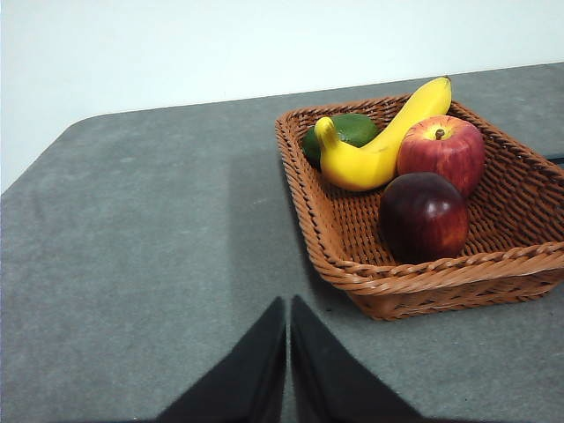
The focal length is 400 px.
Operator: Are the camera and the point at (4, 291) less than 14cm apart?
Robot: no
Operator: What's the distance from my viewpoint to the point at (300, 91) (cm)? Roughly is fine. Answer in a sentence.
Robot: I'd say 70cm.
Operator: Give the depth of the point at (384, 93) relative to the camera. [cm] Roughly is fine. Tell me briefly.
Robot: Around 66cm.
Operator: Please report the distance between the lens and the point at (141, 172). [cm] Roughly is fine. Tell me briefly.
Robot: Somewhere near 48cm.
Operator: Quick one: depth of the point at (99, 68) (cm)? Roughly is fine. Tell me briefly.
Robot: Estimated at 64cm.
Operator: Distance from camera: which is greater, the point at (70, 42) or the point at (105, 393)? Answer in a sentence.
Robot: The point at (70, 42), it's more distant.
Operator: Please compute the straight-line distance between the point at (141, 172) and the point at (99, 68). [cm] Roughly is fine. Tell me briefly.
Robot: About 27cm apart.
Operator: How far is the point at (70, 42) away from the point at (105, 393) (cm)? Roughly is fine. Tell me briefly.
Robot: Looks like 58cm.
